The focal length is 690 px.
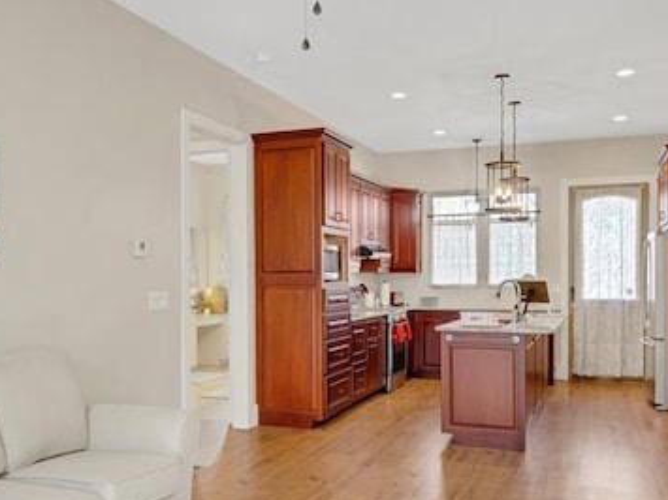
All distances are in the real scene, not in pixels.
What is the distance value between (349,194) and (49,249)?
3734 mm

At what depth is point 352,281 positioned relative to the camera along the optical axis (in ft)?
26.6

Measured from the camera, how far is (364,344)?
23.0 feet

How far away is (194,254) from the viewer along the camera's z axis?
9.40 m

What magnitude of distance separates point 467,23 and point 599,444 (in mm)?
3256

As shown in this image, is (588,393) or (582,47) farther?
(588,393)

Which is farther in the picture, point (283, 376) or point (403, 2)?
point (283, 376)

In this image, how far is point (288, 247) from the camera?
593 cm

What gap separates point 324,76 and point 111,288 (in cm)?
269

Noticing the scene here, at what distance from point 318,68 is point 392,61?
591mm

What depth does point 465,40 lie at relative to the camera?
498cm

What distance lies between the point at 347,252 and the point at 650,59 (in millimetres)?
2991

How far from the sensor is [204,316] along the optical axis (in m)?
9.07

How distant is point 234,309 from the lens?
594 centimetres

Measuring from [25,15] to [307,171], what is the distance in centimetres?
277

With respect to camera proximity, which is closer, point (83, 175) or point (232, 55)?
point (83, 175)

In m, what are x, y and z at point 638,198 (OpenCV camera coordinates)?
(3.64, -0.61, 8.60)

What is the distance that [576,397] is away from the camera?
744cm

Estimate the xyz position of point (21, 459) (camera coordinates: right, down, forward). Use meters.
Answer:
(-1.33, 0.89, 2.84)

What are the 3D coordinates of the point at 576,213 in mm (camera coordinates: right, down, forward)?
(2977, -443, 8775)

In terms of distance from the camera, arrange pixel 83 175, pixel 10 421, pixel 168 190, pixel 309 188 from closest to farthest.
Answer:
1. pixel 10 421
2. pixel 83 175
3. pixel 168 190
4. pixel 309 188

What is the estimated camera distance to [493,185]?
29.4ft

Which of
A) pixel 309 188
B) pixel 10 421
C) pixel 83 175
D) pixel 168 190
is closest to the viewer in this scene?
pixel 10 421
